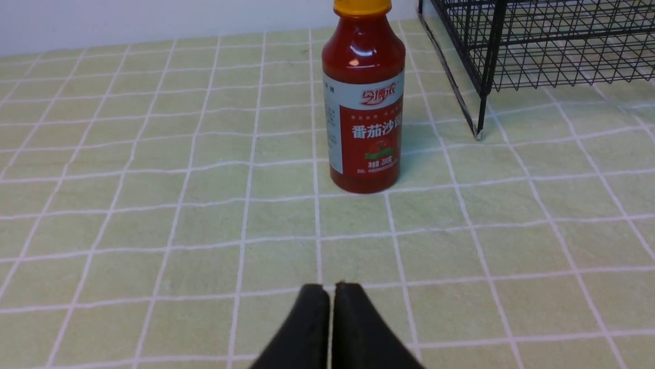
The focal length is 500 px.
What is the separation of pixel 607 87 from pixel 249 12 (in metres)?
0.354

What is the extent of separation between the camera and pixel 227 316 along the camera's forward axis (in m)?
0.281

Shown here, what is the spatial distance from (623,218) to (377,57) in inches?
7.29

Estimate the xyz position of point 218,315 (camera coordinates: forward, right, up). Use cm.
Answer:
(28.2, -6.1, -7.4)

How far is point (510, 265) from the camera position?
29.8 cm

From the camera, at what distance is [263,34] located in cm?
55.4

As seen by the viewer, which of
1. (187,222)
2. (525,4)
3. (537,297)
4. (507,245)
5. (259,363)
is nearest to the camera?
(259,363)

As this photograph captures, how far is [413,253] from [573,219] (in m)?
0.105

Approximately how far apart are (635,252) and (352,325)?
27.2 centimetres

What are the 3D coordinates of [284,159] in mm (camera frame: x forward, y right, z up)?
(385, -33, 19)

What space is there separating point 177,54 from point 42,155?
182mm

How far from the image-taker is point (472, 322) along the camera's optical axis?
0.271 meters

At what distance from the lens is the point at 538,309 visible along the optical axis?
274mm

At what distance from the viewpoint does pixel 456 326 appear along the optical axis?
0.884 ft

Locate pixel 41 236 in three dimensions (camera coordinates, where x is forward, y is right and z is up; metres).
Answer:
(0.337, -0.192, -0.035)

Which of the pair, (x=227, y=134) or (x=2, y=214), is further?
(x=227, y=134)

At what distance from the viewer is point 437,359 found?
25.5cm

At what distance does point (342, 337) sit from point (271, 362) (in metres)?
0.018

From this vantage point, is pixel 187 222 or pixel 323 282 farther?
pixel 187 222

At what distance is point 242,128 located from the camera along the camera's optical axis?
420mm

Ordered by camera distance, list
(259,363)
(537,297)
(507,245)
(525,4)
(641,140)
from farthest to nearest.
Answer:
(525,4)
(641,140)
(507,245)
(537,297)
(259,363)

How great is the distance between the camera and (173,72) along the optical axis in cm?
50.1

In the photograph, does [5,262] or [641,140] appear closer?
[5,262]
